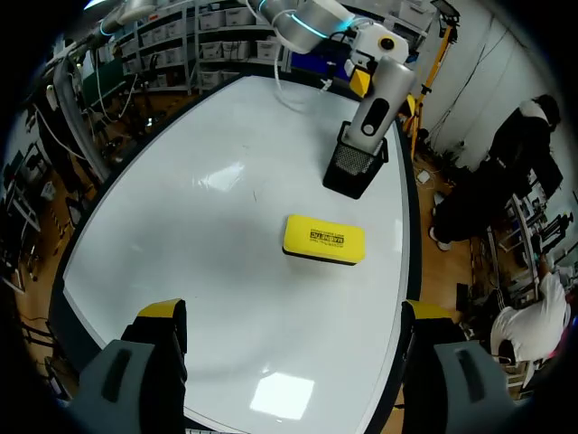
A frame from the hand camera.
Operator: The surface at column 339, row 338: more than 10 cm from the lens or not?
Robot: Yes.
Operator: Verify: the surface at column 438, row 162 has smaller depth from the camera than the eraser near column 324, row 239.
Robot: No.
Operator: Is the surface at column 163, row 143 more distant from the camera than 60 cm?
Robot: No.
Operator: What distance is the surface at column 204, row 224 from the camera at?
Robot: Roughly 25.7 cm.
